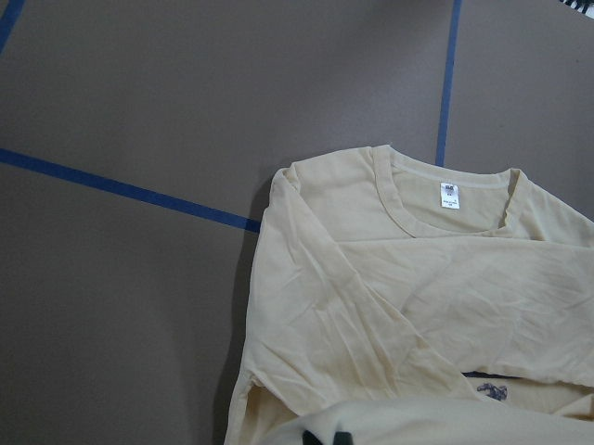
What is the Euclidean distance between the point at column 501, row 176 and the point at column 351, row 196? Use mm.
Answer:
Estimated: 181 mm.
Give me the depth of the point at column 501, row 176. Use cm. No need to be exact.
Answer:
46 cm, roughly.
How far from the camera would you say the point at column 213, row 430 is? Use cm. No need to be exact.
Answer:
32 cm or so.
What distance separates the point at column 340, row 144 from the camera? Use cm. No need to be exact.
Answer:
Close to 41 cm.
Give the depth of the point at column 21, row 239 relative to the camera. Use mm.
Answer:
Its depth is about 308 mm.
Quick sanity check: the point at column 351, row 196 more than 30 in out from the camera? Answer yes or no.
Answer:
no
